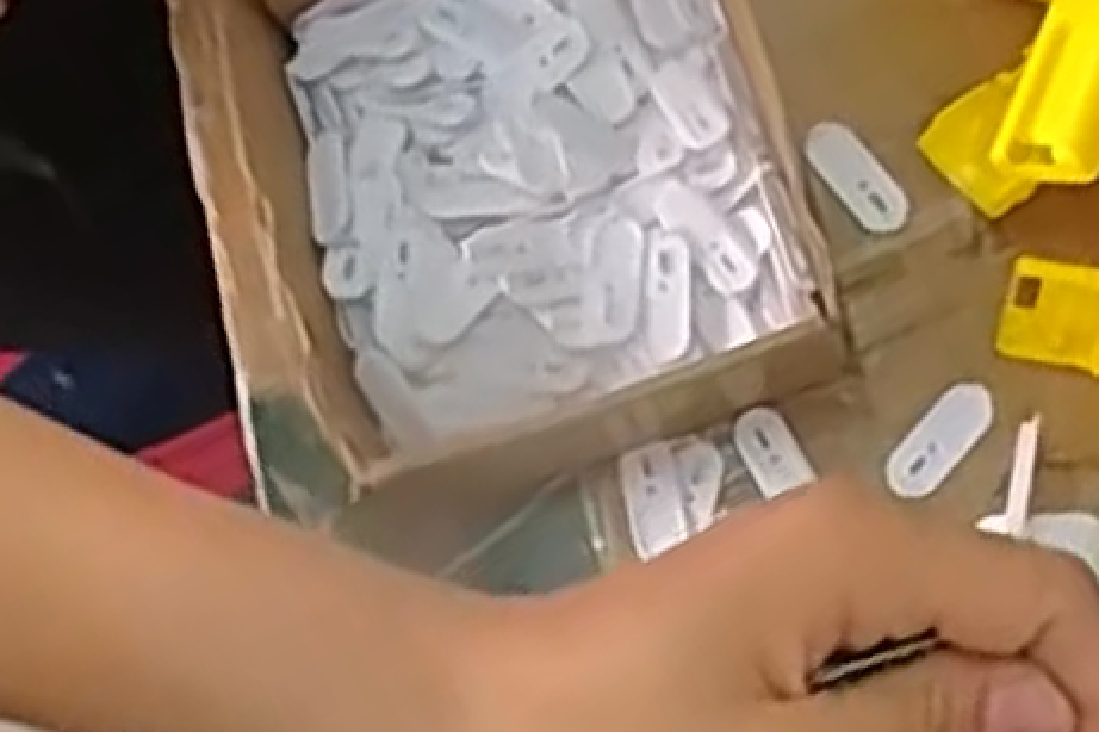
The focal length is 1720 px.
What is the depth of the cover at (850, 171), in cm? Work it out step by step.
Endpoints: (812, 126), (899, 231)
Real size ≈ 5.4 cm
Size in pixels = √((899 - 812)² + (231 - 126)²) = 136 px
Depth = focal length × real size / size in pixels = 1720 × 5.4 / 136 = 68.3 cm
